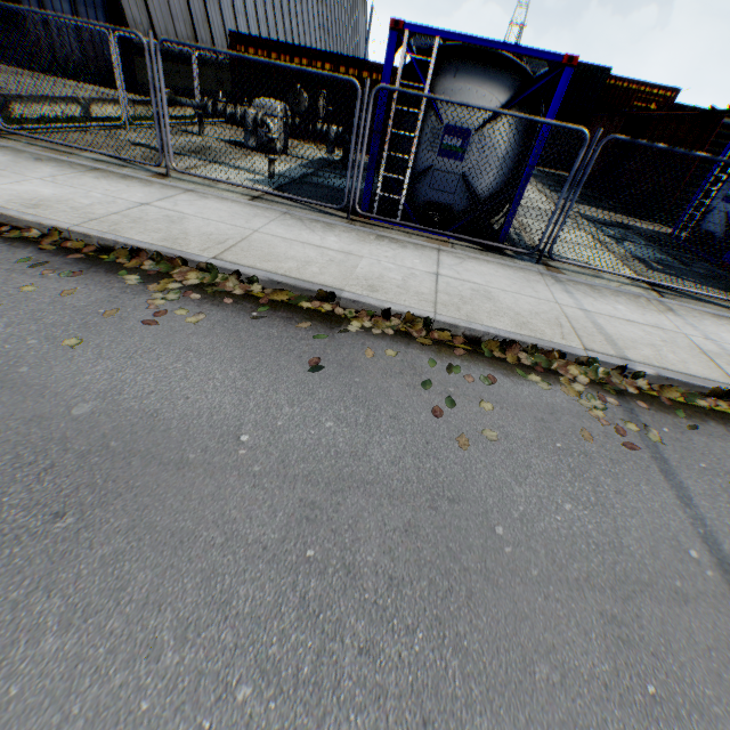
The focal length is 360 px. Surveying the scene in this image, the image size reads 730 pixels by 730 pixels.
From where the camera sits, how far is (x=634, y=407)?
13.1ft

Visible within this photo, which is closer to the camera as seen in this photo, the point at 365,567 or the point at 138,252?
the point at 365,567

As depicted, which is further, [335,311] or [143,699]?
[335,311]

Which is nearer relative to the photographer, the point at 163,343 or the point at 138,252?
the point at 163,343

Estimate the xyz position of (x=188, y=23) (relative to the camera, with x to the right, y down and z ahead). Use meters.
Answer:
(-7.52, -14.57, 15.57)

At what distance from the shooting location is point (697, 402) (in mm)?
4266

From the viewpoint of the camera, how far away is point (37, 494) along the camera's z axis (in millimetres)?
2156

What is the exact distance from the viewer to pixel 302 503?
7.89 feet

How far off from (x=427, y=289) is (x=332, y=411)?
2.70 meters

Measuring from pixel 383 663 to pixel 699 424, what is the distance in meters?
4.21

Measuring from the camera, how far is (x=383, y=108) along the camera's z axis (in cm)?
637

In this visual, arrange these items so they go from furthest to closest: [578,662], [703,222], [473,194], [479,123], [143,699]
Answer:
[703,222] > [473,194] > [479,123] > [578,662] > [143,699]

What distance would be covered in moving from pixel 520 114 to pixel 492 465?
575 centimetres

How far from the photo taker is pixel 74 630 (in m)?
1.70

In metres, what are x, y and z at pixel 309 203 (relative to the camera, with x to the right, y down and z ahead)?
(-1.09, -3.17, 7.17)

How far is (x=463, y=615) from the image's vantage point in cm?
204

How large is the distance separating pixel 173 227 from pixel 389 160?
3.80 meters

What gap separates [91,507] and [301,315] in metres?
2.75

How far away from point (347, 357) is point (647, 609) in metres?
2.94

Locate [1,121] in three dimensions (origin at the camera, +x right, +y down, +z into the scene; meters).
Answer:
(-7.48, -5.02, 7.52)

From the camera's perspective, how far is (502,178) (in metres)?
6.74

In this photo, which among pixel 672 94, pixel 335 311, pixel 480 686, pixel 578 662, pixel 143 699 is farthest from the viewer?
pixel 672 94

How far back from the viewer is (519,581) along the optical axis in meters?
2.24
